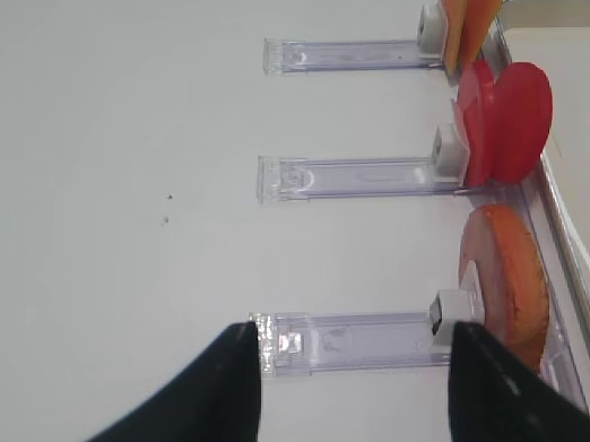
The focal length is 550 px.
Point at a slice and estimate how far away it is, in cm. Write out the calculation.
Position in the image: (497, 240)
Edge pixels: (473, 212), (543, 348)
Size in pixels = sqrt((543 - 473)^2 + (348 - 212)^2) = 153 px
Physical size: about 7.8 cm
Distance = focal length * physical size / size in pixels = 550 * 7.8 / 153 = 28.0 cm
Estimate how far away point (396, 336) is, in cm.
33.1
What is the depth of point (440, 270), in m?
0.359
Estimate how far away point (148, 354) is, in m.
0.324
